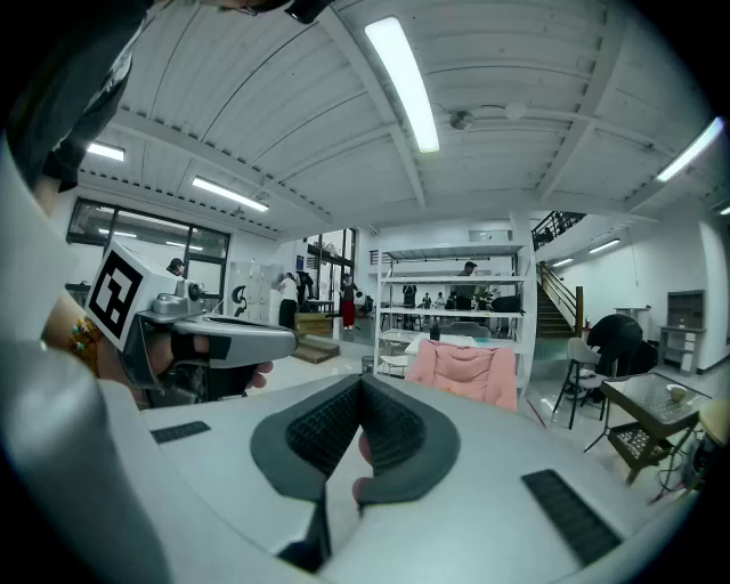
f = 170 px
**Question:** nearer the camera? the surface at 491,209 or the surface at 427,348
**Answer:** the surface at 427,348

**Question:** depth of the surface at 264,171
Answer in feet. A rough figure will do. Don't use digits.
**Answer:** seven feet

**Question:** is the surface at 222,202 more distant from the lens than the surface at 499,248
**Answer:** yes

**Question:** How much is the distance from the surface at 222,202 to the surface at 427,348? Answer in feet. A rough figure will do. Don't use digits.
**Answer:** fourteen feet

**Question:** Looking at this photo, what's the depth of the surface at 463,147? Answer in feet. A rough figure will do. Don't use digits.
**Answer:** five feet

**Question:** What's the distance from my viewpoint to the surface at 451,147? Answer in feet. A rough figure will do. Don't use digits.
**Answer:** five feet

**Question:** So how far is the surface at 451,147 from the surface at 491,209? Answer in feet. A rough figure will do. Don't use digits.
**Answer:** four feet

**Question:** Calculate the distance from the surface at 499,248 to the surface at 264,171. Answer in feet. A rough figure will do. Don't use digits.
**Answer:** eleven feet

